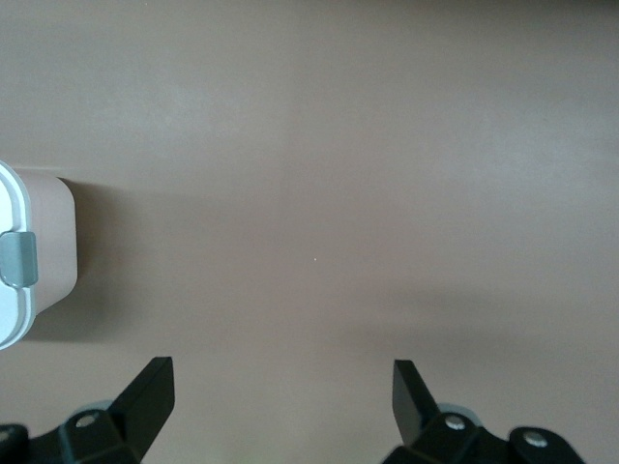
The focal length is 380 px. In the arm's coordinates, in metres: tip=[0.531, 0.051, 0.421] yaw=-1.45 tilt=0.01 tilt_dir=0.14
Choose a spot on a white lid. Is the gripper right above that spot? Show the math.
White lid: at (17, 246)
Where the gripper would land: (302, 243)
Offset right in the image ≈ -0.314 m
Offset up in the image ≈ 0.025 m
Image right, in the arm's axes = (cos(yaw), sin(yaw)) = (cos(-1.45), sin(-1.45)) = (0.121, -0.993)
Image up, in the arm's axes = (-sin(yaw), cos(yaw)) = (0.993, 0.121)
Move = offset right × image right + offset up × image up = -0.314 × (0.121, -0.993) + 0.025 × (0.993, 0.121) = (-0.013, 0.315) m
Goal = tip + move = (0.531, 0.051) + (-0.013, 0.315) = (0.518, 0.366) m
Length of the move = √((-0.013)² + 0.315²) = 0.315 m
Lined up (within 0.02 m)? 0.315 ≥ 0.02, so no
